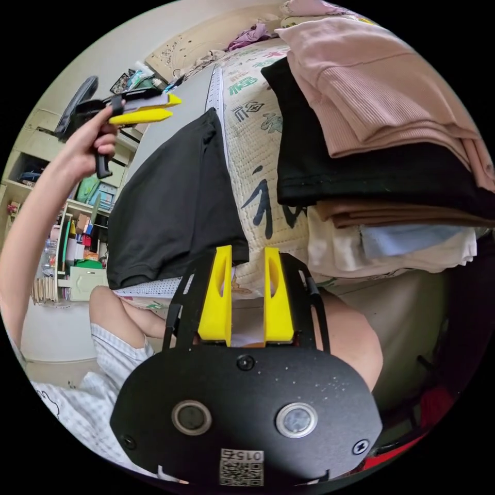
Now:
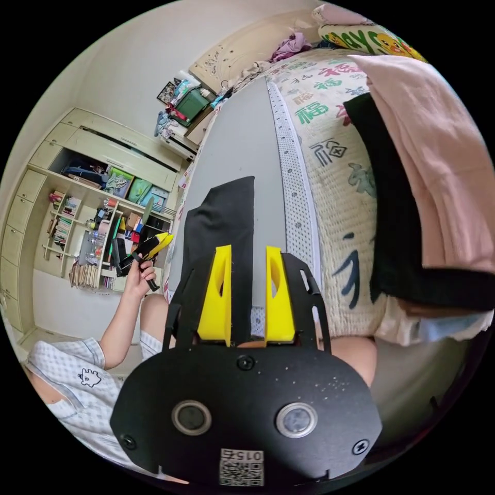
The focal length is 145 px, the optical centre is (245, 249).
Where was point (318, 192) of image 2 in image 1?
[233, 144]
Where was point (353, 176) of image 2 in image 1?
[266, 123]
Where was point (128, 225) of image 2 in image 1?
[78, 228]
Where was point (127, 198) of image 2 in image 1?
[75, 198]
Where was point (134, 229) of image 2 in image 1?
[84, 231]
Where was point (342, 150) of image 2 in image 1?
[259, 106]
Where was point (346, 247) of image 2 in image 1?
[255, 179]
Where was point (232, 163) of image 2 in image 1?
[165, 139]
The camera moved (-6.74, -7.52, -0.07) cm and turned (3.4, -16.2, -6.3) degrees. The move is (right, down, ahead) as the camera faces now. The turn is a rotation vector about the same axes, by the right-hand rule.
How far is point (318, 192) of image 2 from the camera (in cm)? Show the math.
Match in image 1: (233, 144)
Lens distortion: too large to triangulate
Depth by eye ≈ 22.9 cm
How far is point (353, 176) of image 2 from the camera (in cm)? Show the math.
Match in image 1: (266, 123)
Lens distortion: too large to triangulate
Depth by eye ≈ 18.1 cm
